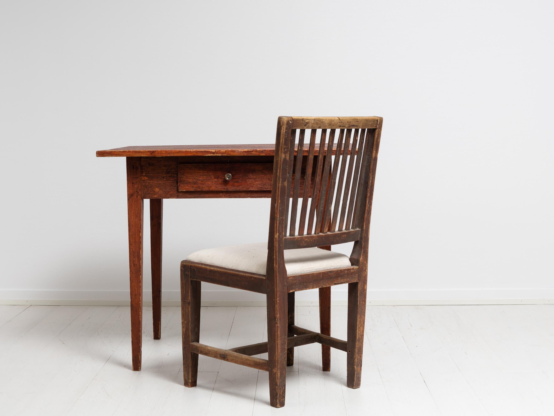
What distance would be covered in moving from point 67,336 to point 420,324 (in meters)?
1.64

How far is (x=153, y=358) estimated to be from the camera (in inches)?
93.1

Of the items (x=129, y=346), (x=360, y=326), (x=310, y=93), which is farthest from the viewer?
(x=310, y=93)

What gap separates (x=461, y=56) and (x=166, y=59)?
1.56 metres

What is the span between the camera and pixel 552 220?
3208 mm

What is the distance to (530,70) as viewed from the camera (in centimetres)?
312

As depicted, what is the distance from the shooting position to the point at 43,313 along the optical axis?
3.05 metres

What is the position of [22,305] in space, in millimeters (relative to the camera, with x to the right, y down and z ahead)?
(-1394, 531, 3227)

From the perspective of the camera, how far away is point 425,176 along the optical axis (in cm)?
317

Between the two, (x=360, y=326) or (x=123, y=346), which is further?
(x=123, y=346)

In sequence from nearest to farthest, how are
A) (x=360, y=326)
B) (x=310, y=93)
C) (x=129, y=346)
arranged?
(x=360, y=326) < (x=129, y=346) < (x=310, y=93)

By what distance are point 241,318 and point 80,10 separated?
1820mm

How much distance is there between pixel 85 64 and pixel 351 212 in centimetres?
191

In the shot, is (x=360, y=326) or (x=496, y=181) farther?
(x=496, y=181)

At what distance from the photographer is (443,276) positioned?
127 inches

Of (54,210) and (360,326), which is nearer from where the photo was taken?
(360,326)

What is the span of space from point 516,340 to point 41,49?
9.04ft

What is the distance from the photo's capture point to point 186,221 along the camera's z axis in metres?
3.17

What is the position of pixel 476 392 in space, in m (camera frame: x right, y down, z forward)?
(0.68, 0.63, 2.01)

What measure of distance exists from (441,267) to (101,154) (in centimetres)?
198

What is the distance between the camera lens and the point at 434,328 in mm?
2755

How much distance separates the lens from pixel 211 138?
3.12m

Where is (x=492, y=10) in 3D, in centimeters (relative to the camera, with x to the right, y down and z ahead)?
(113, -103, 309)
